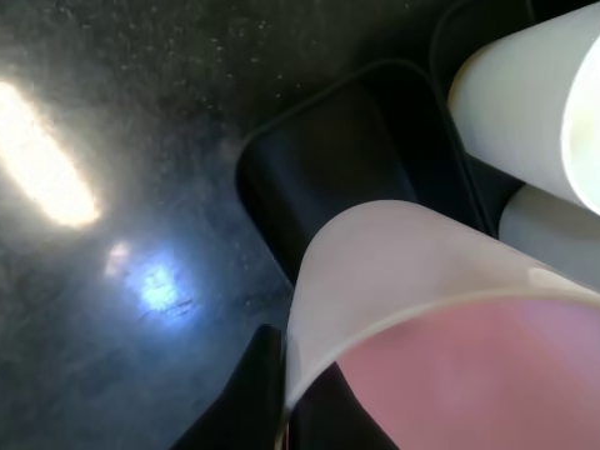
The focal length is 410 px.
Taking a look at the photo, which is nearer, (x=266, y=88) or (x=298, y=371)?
(x=298, y=371)

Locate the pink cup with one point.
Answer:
(461, 356)

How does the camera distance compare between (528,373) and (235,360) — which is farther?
(235,360)

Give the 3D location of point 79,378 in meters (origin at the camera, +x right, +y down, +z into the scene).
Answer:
(-0.117, 0.081, 0.203)

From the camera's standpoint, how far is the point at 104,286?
195 millimetres

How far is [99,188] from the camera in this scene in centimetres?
18.2

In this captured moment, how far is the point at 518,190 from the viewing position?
0.772 feet

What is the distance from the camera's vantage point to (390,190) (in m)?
0.22

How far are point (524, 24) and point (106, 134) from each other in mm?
212

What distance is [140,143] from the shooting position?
7.16 inches

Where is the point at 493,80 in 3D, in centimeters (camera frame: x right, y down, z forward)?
(7.7, -5.8, 16.9)

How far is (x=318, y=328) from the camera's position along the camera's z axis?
0.275 feet

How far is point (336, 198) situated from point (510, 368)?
11.7 cm

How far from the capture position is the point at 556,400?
106 mm

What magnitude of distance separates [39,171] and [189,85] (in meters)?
0.08

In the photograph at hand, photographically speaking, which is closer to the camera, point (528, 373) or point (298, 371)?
point (298, 371)

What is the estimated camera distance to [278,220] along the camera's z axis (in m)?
0.21

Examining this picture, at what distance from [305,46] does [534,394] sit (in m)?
0.16

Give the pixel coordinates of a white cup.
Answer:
[574,106]
